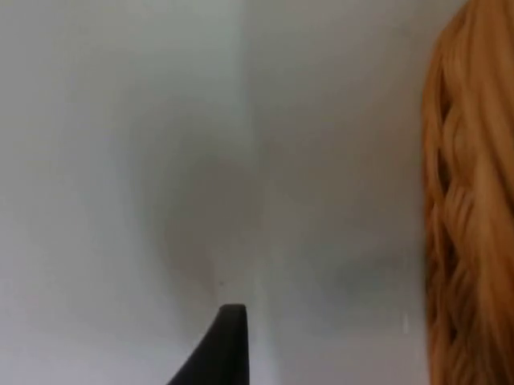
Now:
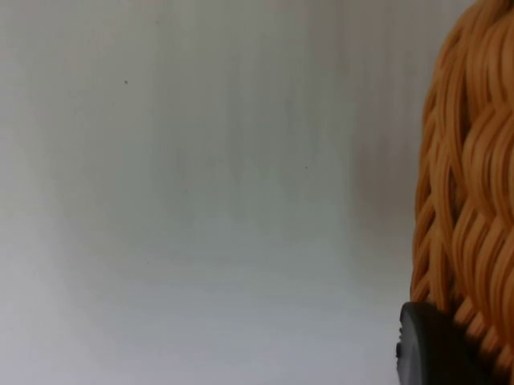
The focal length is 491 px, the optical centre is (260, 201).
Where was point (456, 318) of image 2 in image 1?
on the gripper
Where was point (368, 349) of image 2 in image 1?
out of view
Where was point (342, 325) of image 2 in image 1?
out of view
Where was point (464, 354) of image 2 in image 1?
on the gripper
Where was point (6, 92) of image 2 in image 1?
out of view
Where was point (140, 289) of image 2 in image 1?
out of view
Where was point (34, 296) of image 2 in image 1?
out of view
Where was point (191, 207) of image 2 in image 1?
out of view
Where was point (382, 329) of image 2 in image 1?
out of view
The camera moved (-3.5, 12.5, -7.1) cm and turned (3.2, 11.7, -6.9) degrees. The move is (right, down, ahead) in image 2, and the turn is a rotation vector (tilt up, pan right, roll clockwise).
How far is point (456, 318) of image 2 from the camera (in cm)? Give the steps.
Match in image 1: it moves with the camera, so can't triangulate
Estimated depth ≈ 12.2 cm
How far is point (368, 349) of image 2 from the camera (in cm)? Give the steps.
Match in image 1: out of view, so can't triangulate
Estimated depth ≈ 27.7 cm
